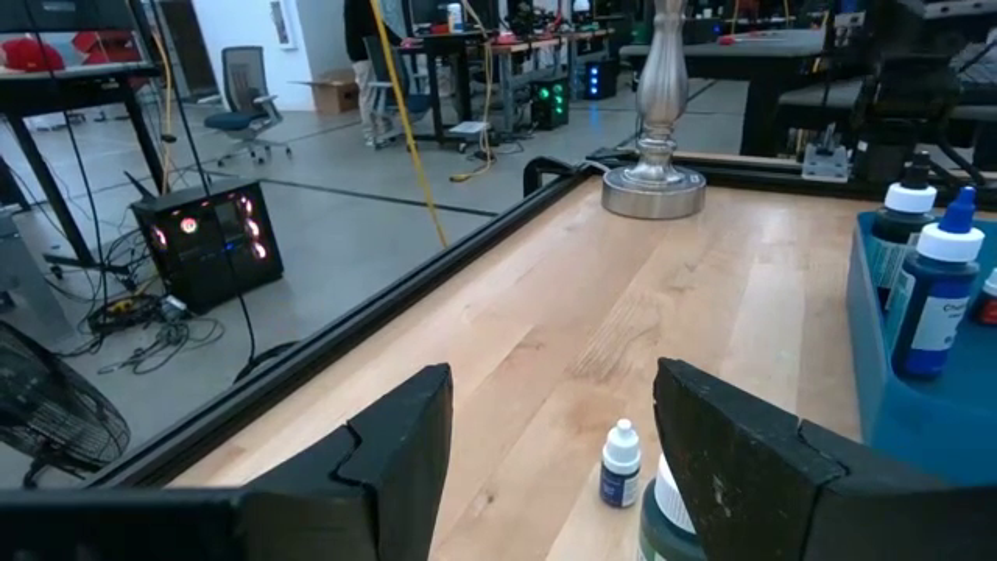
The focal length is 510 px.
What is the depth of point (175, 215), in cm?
171.2
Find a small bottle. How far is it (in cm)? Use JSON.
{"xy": [620, 451], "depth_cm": 23.5}
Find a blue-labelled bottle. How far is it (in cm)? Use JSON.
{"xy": [929, 296], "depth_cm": 28.8}
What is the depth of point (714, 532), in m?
0.081
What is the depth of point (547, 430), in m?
0.291
